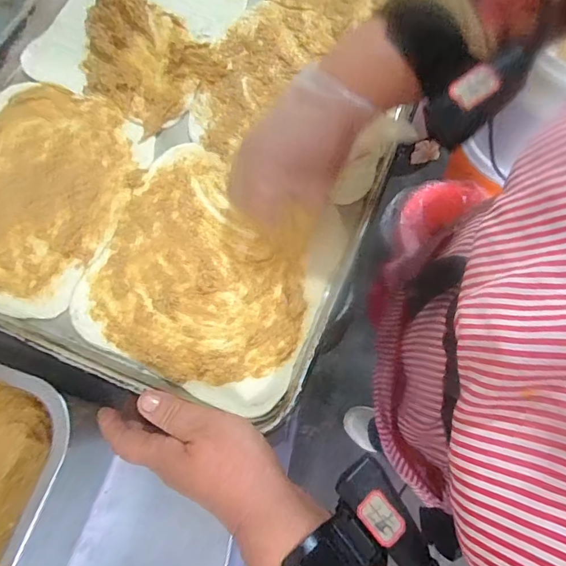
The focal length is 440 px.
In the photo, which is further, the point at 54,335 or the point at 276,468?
the point at 54,335

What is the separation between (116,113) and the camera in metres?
0.423

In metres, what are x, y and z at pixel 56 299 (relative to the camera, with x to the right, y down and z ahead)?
(-0.185, 0.011, 0.380)

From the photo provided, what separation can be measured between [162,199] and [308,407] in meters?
0.978

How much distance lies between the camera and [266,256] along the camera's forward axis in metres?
0.373

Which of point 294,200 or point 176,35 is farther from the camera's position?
point 176,35

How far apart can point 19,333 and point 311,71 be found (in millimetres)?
290

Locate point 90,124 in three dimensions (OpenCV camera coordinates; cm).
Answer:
(-18.1, -15.2, 42.2)

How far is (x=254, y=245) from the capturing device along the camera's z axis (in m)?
0.377

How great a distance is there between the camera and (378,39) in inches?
10.36

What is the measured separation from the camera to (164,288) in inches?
14.56

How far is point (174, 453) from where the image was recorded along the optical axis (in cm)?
29.5

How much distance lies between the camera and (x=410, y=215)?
110.4cm

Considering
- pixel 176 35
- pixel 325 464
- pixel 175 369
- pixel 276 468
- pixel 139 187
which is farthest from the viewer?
pixel 325 464

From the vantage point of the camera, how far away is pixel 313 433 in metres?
1.221

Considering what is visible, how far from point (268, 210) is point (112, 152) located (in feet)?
0.612

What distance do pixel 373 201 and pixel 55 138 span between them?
304mm

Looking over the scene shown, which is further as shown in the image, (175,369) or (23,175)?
(23,175)

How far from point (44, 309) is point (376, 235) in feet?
2.954

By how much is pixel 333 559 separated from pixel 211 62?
423 mm

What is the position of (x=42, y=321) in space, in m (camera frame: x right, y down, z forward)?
(-0.196, 0.030, 0.382)

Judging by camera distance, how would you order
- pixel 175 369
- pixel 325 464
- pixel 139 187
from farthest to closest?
pixel 325 464 → pixel 139 187 → pixel 175 369

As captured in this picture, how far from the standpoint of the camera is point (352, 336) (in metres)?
1.308
